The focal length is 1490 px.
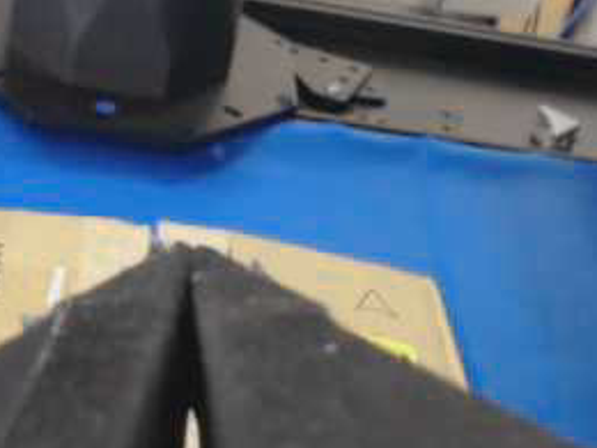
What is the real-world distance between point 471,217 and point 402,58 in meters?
0.20

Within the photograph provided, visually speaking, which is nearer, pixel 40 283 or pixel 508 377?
pixel 40 283

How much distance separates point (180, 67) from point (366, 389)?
707mm

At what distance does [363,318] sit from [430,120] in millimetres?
414

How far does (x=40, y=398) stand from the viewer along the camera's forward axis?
0.292 ft

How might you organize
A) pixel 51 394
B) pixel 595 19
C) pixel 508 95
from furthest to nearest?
pixel 595 19 → pixel 508 95 → pixel 51 394

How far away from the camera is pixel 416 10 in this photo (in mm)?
1214

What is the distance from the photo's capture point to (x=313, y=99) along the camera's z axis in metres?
0.88

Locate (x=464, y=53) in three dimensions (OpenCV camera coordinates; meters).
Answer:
(0.107, -0.110, 0.972)

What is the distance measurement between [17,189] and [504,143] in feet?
0.99

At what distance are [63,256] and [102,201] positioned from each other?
0.26 meters

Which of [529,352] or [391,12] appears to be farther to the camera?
[391,12]

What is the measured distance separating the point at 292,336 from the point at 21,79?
0.70m

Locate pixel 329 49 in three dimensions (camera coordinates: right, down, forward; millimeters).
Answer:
(20, -112, 959)

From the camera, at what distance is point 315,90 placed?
878mm

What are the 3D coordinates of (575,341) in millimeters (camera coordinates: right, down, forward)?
(130, 55, 713)

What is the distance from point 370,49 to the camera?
96.6 cm

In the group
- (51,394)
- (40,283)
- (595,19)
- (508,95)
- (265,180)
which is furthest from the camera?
(595,19)

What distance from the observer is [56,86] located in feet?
2.57

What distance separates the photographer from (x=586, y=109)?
94.9 centimetres

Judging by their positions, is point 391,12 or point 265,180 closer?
point 265,180

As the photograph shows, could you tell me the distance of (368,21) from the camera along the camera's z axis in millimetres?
971

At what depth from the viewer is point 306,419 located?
0.280 ft
